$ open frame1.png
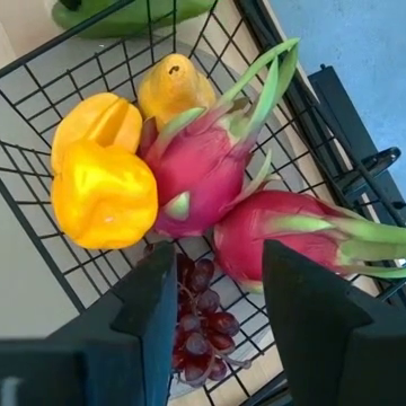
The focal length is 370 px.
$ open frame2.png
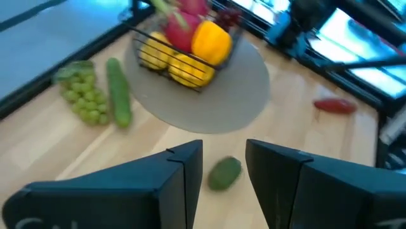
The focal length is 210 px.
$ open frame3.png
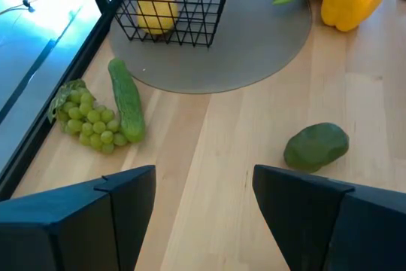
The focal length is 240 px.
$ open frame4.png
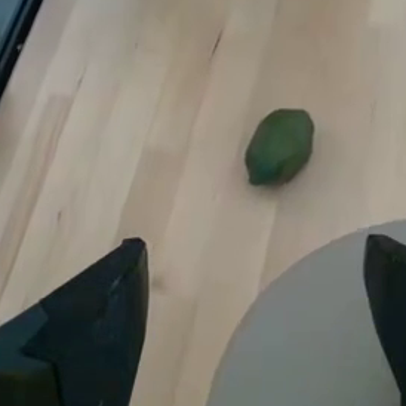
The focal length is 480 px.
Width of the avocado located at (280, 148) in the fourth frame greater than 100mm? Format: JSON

{"answer": false}

